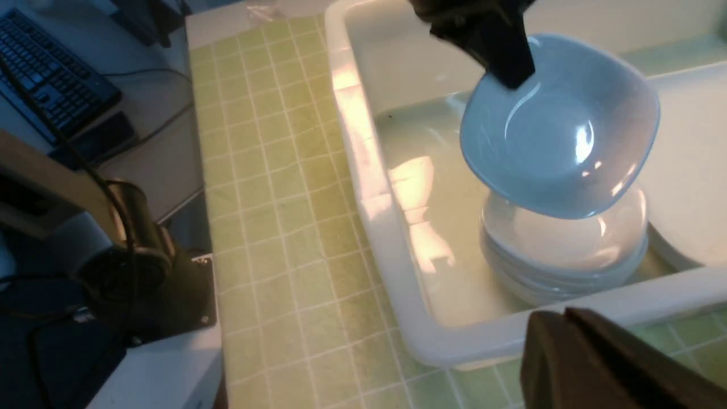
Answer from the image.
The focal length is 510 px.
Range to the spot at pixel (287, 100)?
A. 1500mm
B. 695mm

B

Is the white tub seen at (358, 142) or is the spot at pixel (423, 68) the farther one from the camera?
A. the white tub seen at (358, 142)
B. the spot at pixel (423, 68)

B

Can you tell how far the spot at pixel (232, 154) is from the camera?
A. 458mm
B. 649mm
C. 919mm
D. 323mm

B

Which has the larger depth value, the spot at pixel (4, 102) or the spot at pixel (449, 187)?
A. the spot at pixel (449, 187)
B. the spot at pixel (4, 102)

B

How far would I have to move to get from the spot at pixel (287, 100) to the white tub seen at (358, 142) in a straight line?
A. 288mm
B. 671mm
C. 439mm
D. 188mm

A

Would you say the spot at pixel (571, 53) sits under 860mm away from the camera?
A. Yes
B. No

A

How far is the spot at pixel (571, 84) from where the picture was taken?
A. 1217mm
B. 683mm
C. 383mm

C

